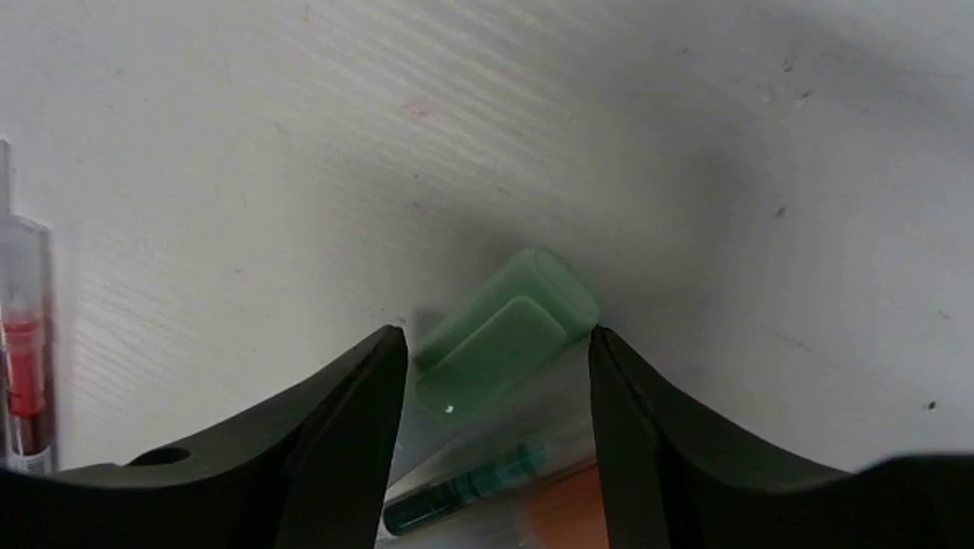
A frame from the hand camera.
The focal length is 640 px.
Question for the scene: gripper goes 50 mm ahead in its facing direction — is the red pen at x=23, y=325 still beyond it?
No
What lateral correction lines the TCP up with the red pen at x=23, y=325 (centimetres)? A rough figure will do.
For the red pen at x=23, y=325: 14 cm left.
